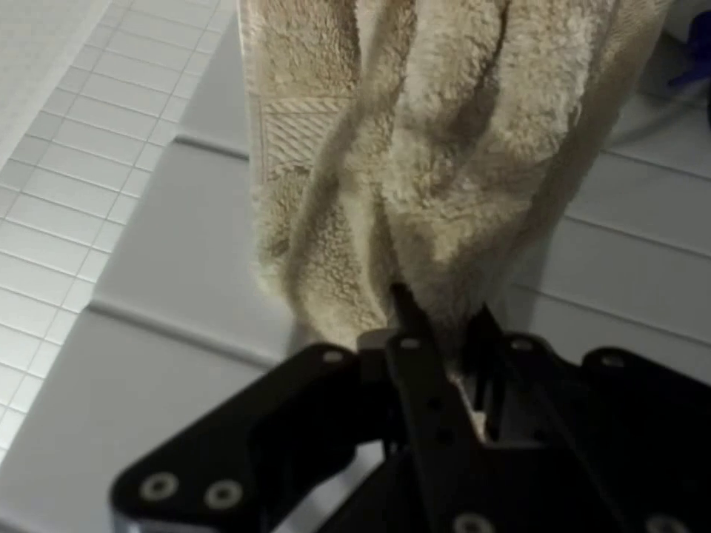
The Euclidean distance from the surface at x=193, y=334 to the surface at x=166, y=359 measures 1.2 cm.
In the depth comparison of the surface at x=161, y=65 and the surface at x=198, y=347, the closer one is the surface at x=198, y=347.
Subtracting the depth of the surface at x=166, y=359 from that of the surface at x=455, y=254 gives -4.0 cm.
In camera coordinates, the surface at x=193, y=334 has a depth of 19.0 cm.
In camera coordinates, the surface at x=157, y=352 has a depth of 18.8 cm.
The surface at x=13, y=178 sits 127.6 cm from the camera.
